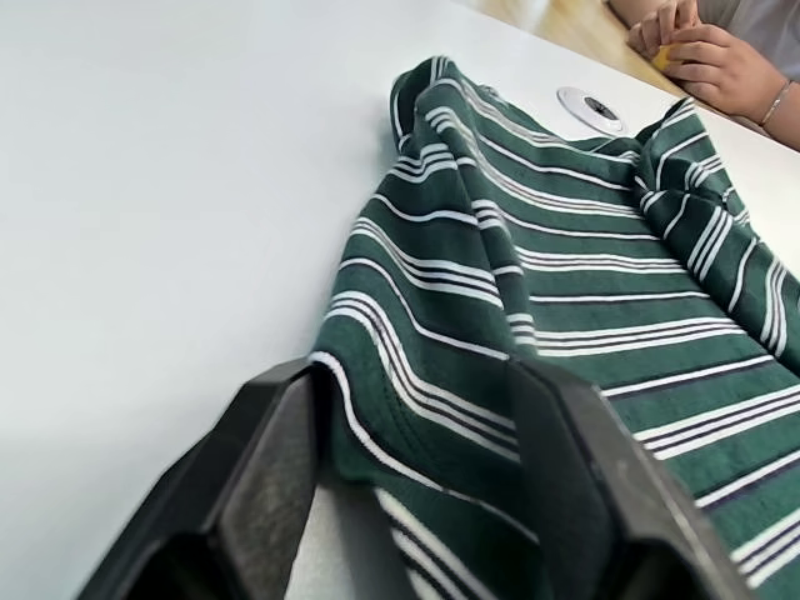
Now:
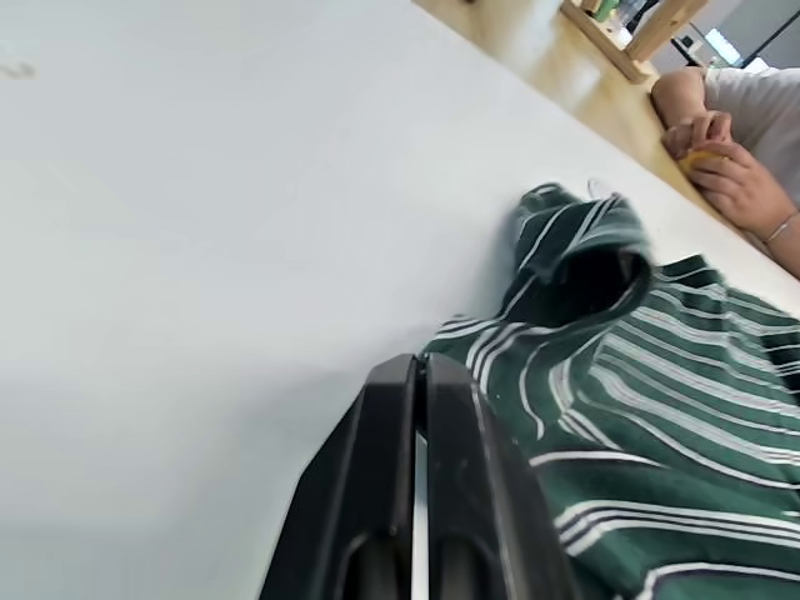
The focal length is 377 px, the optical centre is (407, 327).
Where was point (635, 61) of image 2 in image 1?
out of view
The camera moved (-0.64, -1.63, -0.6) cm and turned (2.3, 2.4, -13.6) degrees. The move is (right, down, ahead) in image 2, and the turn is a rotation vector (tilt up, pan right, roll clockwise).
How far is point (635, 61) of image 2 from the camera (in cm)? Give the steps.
Match in image 1: out of view, so can't triangulate
Estimated depth ≈ 60.4 cm
